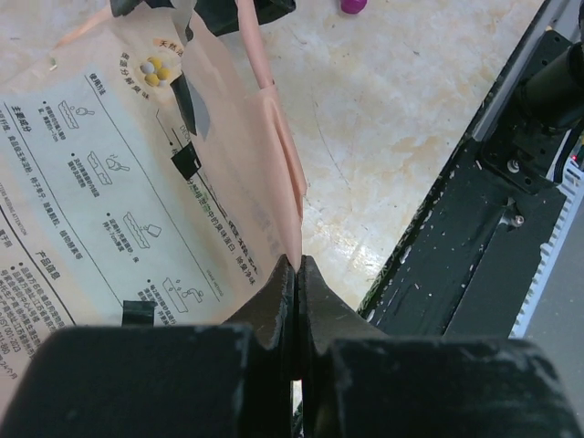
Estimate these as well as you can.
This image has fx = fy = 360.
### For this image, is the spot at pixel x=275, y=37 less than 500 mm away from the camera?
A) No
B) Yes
B)

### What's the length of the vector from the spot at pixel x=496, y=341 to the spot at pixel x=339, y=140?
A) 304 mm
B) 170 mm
A)

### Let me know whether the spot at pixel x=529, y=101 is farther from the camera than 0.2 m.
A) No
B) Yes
B)

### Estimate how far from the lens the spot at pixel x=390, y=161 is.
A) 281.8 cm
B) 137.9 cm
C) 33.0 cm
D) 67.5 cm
C)

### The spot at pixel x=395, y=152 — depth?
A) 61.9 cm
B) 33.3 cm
B)

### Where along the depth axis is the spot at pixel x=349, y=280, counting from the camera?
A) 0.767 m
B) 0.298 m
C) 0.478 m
B)

